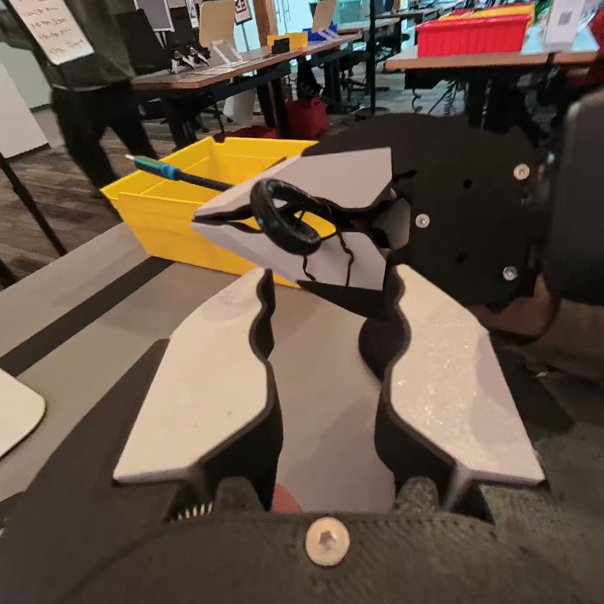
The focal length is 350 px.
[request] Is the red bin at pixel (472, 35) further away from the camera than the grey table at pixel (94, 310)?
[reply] yes
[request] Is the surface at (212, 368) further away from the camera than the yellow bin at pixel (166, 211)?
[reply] no
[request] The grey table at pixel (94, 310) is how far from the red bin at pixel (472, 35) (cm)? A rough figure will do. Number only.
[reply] 162
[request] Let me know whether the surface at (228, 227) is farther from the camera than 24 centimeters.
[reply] no
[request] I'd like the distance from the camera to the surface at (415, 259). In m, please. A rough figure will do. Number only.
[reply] 0.15
